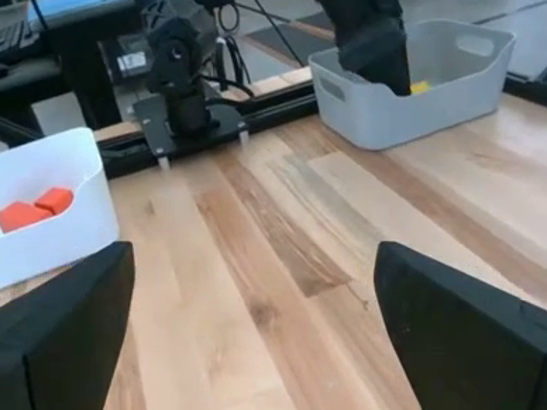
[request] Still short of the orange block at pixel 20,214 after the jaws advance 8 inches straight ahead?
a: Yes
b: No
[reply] a: Yes
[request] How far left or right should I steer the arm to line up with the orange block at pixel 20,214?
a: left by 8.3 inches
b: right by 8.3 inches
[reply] a: left by 8.3 inches
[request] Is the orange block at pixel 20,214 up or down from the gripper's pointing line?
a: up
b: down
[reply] b: down
